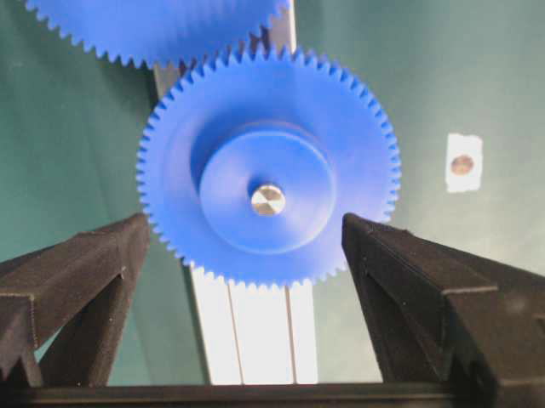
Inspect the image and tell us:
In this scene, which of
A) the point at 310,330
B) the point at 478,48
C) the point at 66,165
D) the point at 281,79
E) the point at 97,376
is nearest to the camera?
the point at 97,376

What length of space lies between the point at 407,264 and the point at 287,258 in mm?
117

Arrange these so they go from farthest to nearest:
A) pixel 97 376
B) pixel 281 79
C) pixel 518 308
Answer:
pixel 281 79 → pixel 97 376 → pixel 518 308

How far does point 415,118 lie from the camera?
27.3 centimetres

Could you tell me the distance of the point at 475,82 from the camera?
26.4 centimetres

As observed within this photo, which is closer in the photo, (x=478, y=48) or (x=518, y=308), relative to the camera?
(x=518, y=308)

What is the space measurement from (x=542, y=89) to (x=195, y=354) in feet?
0.820

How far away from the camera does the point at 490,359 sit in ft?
0.276

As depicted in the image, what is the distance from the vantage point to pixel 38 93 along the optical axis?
26.9cm

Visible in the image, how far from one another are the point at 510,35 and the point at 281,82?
0.130m

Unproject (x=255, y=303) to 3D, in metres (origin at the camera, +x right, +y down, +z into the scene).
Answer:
(-0.004, 0.058, 0.306)

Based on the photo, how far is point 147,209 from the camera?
0.218 meters

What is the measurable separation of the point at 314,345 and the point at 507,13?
208mm

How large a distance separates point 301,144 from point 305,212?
2.9 centimetres

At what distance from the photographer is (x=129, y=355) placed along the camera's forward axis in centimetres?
34.6

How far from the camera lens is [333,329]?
13.14 inches

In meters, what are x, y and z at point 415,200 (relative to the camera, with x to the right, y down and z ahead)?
(0.083, 0.000, 0.294)

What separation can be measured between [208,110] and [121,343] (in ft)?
0.659

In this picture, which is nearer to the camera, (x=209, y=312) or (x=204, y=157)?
(x=204, y=157)

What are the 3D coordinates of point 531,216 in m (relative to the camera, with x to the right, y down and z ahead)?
(0.148, 0.009, 0.297)

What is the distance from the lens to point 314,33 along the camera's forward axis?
0.833ft

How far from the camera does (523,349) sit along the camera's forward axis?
85mm

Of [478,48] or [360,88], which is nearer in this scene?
[360,88]
